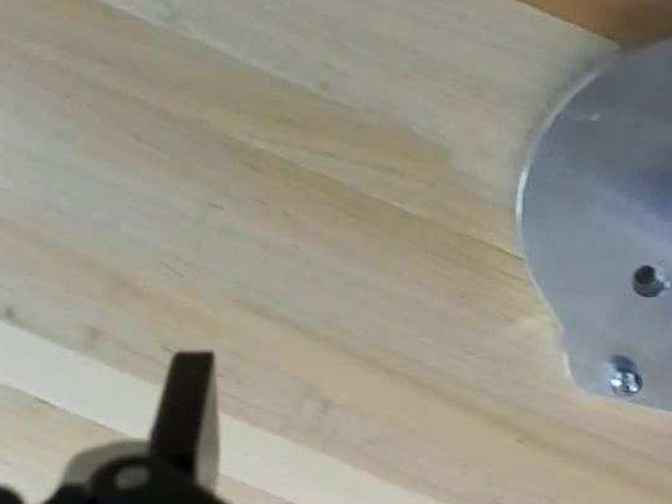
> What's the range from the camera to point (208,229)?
Looks like 43.4 cm.
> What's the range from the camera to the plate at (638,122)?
Looks like 38.6 cm.
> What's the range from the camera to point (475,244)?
Looks like 42.4 cm.
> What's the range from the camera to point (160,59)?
Looks like 41.1 cm.
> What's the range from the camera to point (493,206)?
Looks like 41.7 cm.
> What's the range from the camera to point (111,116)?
Looks like 42.1 cm.
